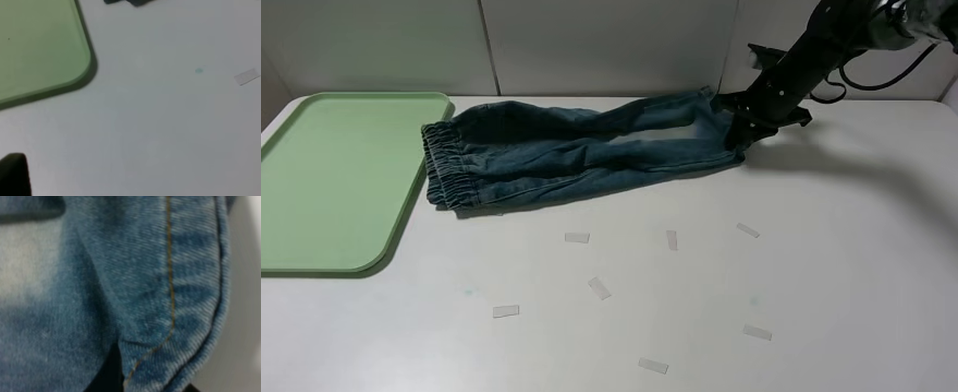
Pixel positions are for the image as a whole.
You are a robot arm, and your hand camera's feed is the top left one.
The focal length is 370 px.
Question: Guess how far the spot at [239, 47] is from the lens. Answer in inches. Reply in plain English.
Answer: From where the picture was taken, the spot at [239, 47] is about 16.2 inches away.

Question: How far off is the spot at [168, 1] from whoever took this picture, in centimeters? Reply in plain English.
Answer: The estimated depth of the spot at [168, 1] from the camera is 44.4 centimeters.

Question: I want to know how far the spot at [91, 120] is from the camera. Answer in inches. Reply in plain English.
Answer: The distance between the lens and the spot at [91, 120] is 14.7 inches.

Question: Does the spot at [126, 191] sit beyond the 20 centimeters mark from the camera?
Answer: yes

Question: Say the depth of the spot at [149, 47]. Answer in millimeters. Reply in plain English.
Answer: The estimated depth of the spot at [149, 47] from the camera is 414 millimeters.

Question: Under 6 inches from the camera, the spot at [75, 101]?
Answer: no

